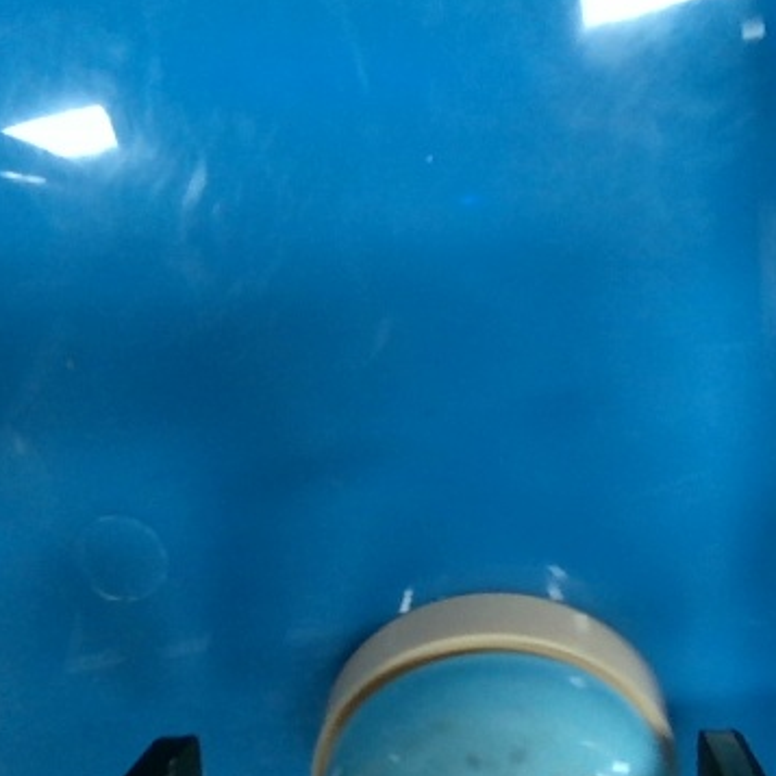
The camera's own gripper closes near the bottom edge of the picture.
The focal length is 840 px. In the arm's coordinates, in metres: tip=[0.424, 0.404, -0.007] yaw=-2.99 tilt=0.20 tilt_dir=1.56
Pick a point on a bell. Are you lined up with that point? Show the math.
Bell: at (494, 755)
Spot straight below the gripper: (449, 748)
Error right in the picture ≈ 0.010 m
Error up in the picture ≈ 0.023 m
Picture right, in the arm's axes = (cos(yaw), sin(yaw)) = (cos(-2.99), sin(-2.99)) = (-0.989, -0.151)
Picture up, in the arm's axes = (-sin(yaw), cos(yaw)) = (0.151, -0.989)
Move = error right × picture right + error up × picture up = 0.010 × (-0.989, -0.151) + 0.023 × (0.151, -0.989) = (-0.006, -0.024) m
Goal = tip + move = (0.424, 0.404) + (-0.006, -0.024) = (0.418, 0.380) m
Distance to move = √((-0.006)² + (-0.024)²) = 0.025 m
Lined up (within 0.02 m)? 0.025 ≥ 0.02, so no
